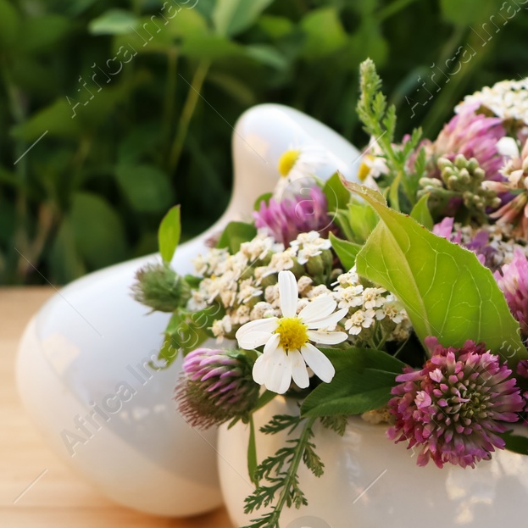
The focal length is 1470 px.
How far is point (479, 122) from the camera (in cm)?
30.5
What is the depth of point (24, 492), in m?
0.388
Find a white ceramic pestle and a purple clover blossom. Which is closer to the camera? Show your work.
White ceramic pestle: pixel (126, 336), depth ≈ 35.2 cm
Purple clover blossom: pixel (455, 404), depth ≈ 27.1 cm
Comparison: 27.1 < 35.2
Closer to the camera: purple clover blossom
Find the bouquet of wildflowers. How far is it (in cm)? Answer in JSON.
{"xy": [449, 295], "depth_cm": 27.7}
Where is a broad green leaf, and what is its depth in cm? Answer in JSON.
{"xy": [437, 282], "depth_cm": 27.6}
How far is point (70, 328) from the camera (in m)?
0.354
